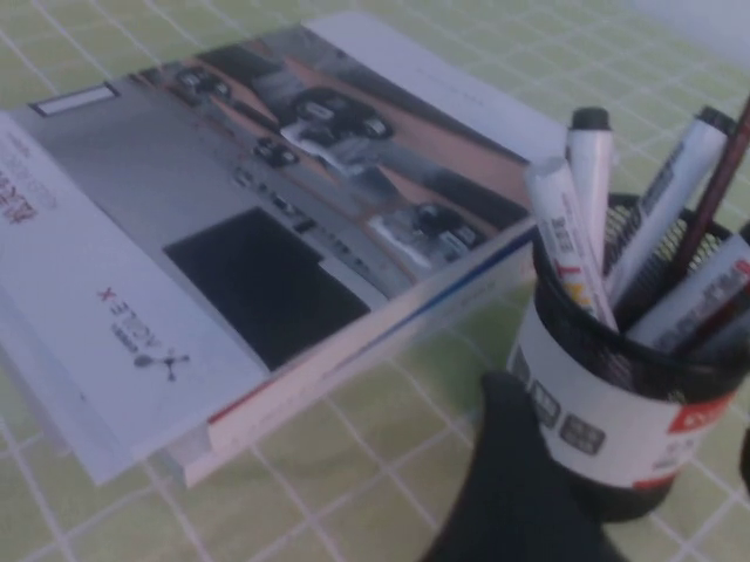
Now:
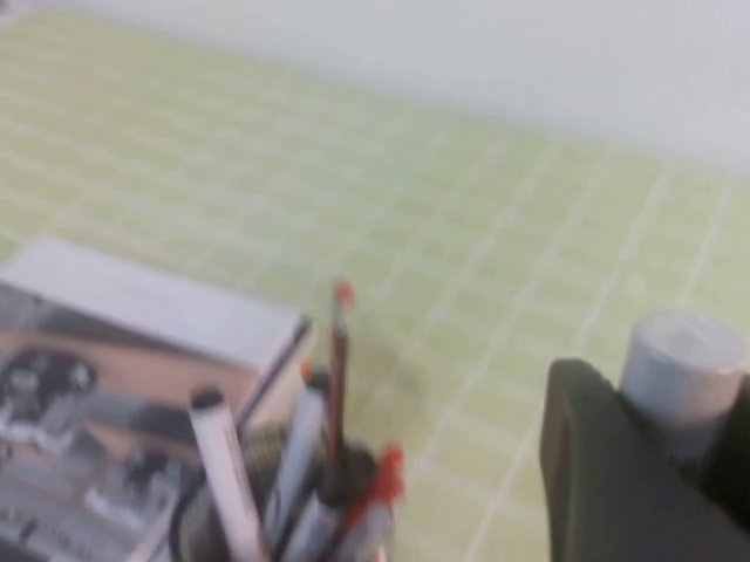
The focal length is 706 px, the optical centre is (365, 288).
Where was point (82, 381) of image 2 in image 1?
[379, 131]
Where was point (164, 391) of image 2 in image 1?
[464, 168]
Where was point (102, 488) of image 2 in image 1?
[388, 221]
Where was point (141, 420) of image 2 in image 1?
[435, 181]
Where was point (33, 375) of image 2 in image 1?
[328, 111]
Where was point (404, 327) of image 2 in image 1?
hidden
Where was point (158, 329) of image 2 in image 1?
[463, 118]
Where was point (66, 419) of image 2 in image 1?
[358, 155]
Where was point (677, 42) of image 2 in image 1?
out of view
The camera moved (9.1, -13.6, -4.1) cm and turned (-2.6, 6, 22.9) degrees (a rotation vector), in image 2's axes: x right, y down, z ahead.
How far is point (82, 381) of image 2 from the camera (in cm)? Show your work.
Match in image 1: (379, 131)
Lens distortion: small
With the camera's turn undone = (379, 131) rotated by (2.6, -6, -22.9) degrees = (237, 118)
Shift in y = 118 - 381 = -263 px
Pixels from centre = 118 - 288 = -170 px
Depth = (focal length × move down - pixels from centre × move ahead) / shift = (706 × (-13.6) - (-170) × (-4.1)) / (-263) = (-9601.6 - 697) / (-263) = -10298.6 / (-263) = 39.2 cm
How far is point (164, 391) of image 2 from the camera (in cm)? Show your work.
Match in image 1: (464, 168)
Lens distortion: small
With the camera's turn undone = (464, 168) rotated by (2.6, -6, -22.9) degrees = (331, 122)
Shift in y = 122 - 391 = -269 px
Pixels from centre = 122 - 288 = -166 px
Depth = (focal length × move down - pixels from centre × move ahead) / shift = (706 × (-13.6) - (-166) × (-4.1)) / (-269) = (-9601.6 - 680.6) / (-269) = -10282.2 / (-269) = 38.2 cm
